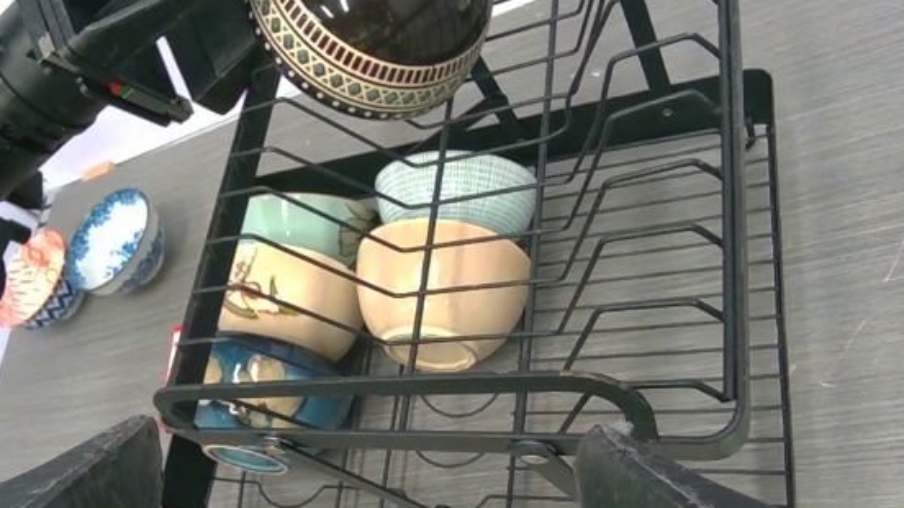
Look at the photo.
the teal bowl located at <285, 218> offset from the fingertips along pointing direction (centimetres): 30.2
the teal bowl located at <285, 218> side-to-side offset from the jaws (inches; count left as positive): +2.4
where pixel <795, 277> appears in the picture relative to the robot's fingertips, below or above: above
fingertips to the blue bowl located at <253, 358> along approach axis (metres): 0.200
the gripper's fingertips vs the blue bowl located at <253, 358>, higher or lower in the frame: lower
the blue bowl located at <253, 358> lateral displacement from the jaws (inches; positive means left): +3.0
